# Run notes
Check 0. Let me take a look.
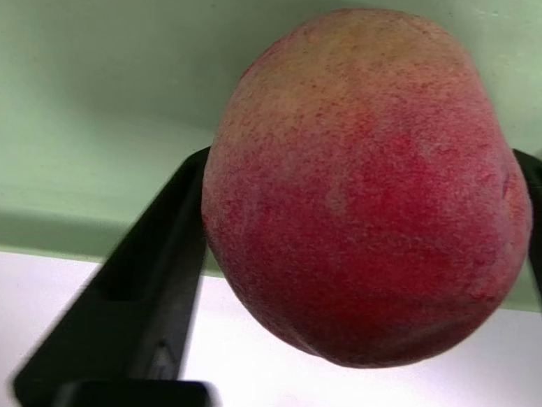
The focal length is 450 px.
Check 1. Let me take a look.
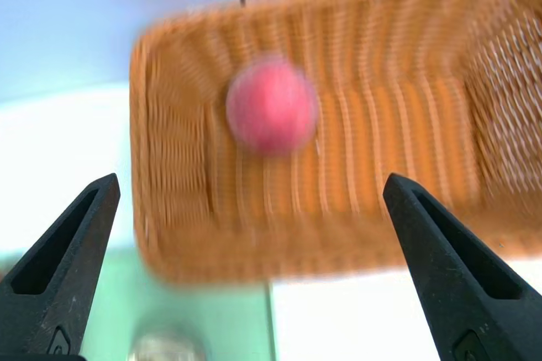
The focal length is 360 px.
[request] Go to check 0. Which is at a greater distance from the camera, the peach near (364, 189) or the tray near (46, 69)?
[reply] the tray
